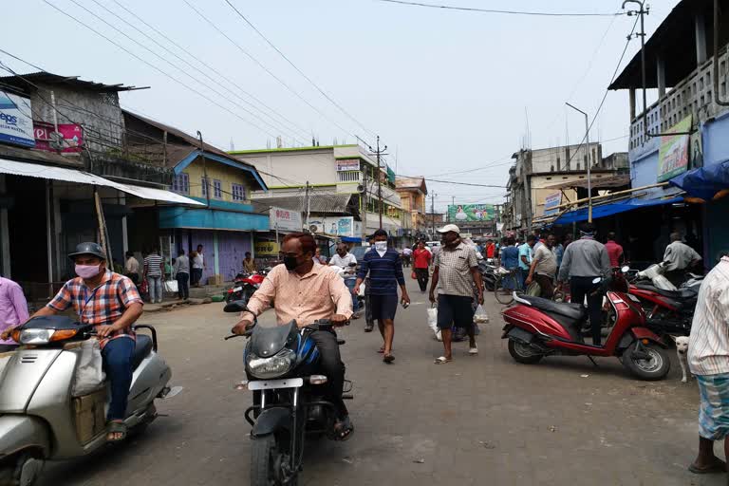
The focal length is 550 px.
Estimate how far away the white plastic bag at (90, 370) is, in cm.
373.0
